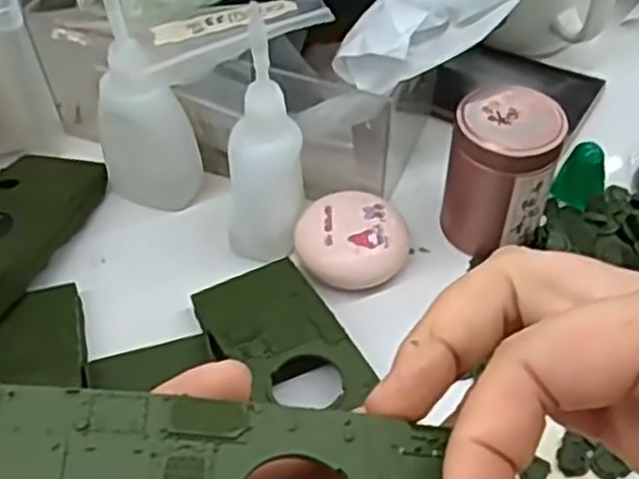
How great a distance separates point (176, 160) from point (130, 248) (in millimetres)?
44

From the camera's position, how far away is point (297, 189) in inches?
13.68

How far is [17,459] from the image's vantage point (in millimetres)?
154

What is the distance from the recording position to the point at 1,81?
0.37 metres

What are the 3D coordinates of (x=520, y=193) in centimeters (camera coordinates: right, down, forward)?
(8.2, -1.9, 32.4)

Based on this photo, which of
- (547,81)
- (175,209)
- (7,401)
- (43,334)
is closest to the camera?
(7,401)

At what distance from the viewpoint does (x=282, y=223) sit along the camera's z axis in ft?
1.13

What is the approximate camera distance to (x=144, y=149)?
0.35 meters

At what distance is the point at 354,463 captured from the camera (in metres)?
0.17

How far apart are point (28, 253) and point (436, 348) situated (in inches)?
8.22

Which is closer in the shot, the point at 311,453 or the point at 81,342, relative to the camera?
the point at 311,453

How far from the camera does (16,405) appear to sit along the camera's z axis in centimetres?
16.0

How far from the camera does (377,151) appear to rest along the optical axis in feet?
1.15

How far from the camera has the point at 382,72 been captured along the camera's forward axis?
1.072 feet

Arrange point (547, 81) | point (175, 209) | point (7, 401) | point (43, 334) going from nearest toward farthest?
point (7, 401)
point (43, 334)
point (175, 209)
point (547, 81)

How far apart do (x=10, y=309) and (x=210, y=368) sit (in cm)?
17.1

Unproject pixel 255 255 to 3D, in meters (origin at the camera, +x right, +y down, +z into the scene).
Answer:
(-0.028, 0.007, 0.351)

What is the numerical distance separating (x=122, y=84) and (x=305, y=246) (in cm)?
10.1

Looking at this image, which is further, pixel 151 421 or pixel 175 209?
pixel 175 209

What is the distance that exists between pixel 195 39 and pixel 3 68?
0.10m

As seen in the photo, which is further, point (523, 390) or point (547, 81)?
point (547, 81)

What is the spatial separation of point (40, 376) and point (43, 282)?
5.9 cm

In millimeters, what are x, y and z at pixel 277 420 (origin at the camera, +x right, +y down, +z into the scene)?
(-9, 38, 169)
